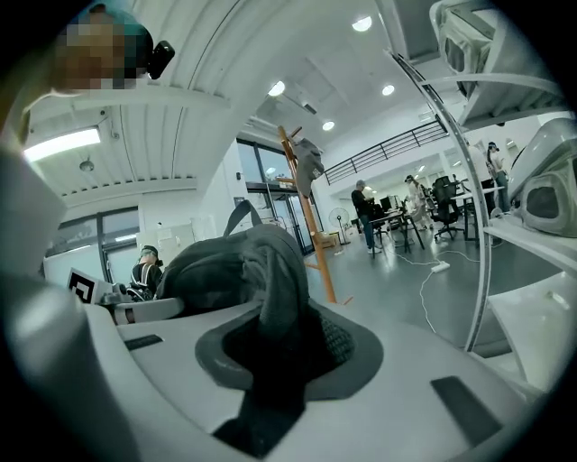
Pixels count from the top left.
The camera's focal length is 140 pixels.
(1) Estimate how far pixel (272,152) lies from the rack at (316,241) in the physical scene. Reply in plain English.
Solution: Roughly 17.5 feet.
(2) I need to know: is pixel (233,170) nearer the camera than the rack at (316,241) is? (Y/N)
Solution: N
(3) Calculate the distance from pixel (297,168) to pixel (275,198). Reply in plain English.
Solution: Roughly 13.2 feet in a straight line.
(4) Which is further off, pixel (272,152) or pixel (336,175)? Reply in plain English.
Solution: That would be pixel (336,175).
(5) How far apart are pixel (210,181) and pixel (336,175) in real space, point to point? Reply in plain English.
Solution: They're about 17.8 feet apart.
(6) Along the camera's optical axis, how much farther is pixel (275,198) than pixel (210,181)? Reply in plain English.
Solution: Roughly 6.7 feet.
